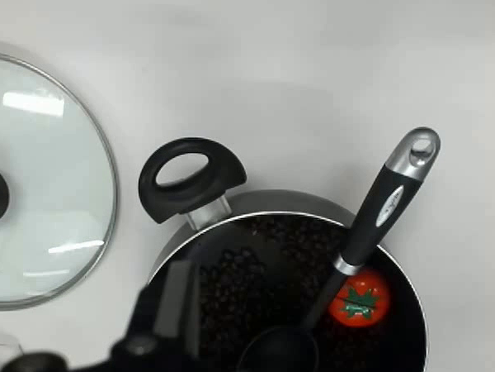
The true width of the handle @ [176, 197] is 5.5cm.
